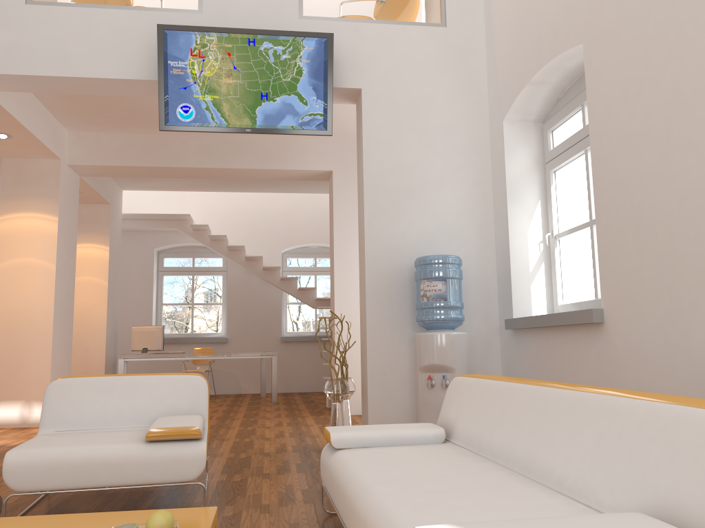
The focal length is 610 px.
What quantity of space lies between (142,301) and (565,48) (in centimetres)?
889

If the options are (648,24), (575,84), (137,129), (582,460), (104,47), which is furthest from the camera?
(137,129)

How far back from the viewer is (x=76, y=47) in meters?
4.93

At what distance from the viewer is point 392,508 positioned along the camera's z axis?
170 cm

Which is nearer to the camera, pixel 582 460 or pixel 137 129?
pixel 582 460

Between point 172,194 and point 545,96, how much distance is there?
8.09 m

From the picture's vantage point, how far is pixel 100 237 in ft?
29.9

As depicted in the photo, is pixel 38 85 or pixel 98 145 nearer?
pixel 38 85

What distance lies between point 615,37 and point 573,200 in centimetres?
182

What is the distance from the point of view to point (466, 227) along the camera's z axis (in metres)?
5.17

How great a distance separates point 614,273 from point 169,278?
11.1 meters

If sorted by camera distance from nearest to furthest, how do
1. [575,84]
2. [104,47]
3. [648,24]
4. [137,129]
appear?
[648,24], [575,84], [104,47], [137,129]

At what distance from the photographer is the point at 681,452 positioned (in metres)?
1.39

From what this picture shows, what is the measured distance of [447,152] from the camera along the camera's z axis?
524cm

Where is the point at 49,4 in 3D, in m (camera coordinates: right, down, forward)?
(-2.47, -2.11, 4.97)

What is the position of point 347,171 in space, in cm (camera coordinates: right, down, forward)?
(-6, -116, 764)

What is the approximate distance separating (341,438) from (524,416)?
87 cm

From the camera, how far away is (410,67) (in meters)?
5.30

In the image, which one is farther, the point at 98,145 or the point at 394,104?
the point at 98,145

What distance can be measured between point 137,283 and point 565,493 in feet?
33.5

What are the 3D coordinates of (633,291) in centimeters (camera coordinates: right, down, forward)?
(148, 15, 321)

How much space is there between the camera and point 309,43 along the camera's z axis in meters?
4.95

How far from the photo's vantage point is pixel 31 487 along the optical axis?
111 inches
